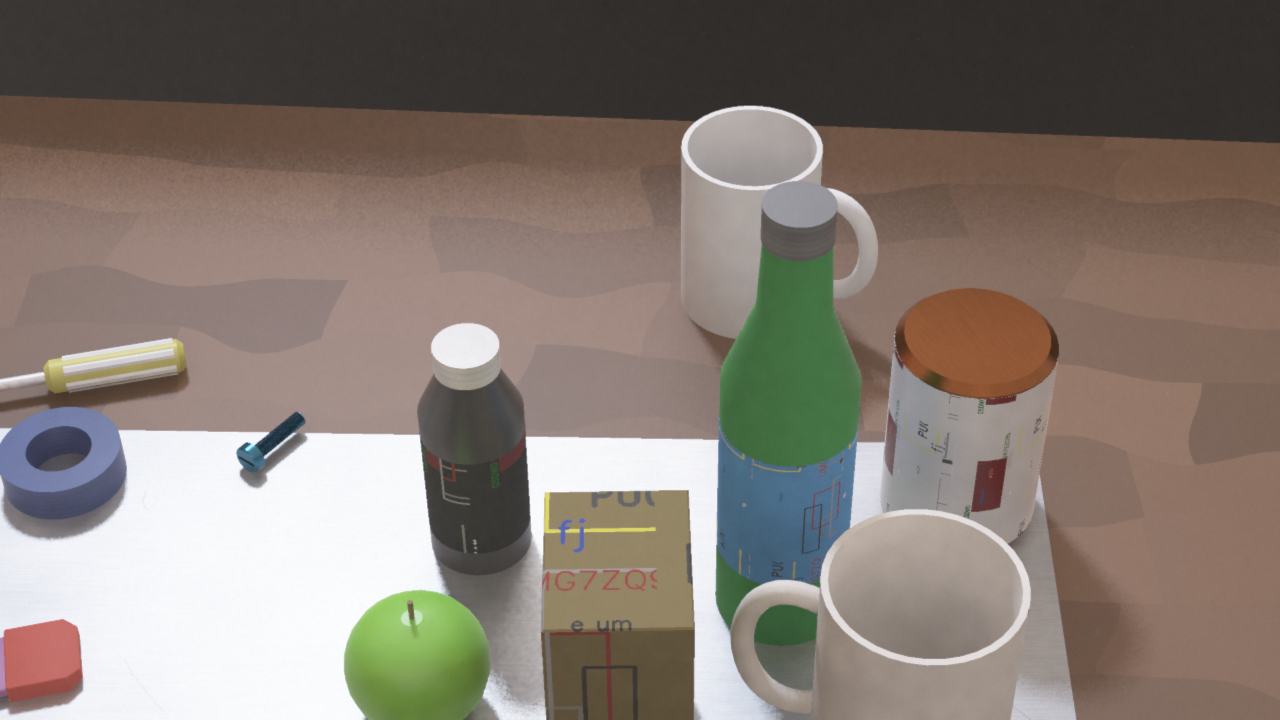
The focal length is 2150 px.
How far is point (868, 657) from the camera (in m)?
0.832
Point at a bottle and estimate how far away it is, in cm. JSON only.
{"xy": [786, 418], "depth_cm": 88.6}
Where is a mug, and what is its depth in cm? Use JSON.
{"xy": [904, 610], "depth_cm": 92.2}
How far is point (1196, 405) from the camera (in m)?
1.097
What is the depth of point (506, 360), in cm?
112.7
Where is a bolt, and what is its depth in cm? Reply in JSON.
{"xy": [268, 443], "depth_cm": 106.6}
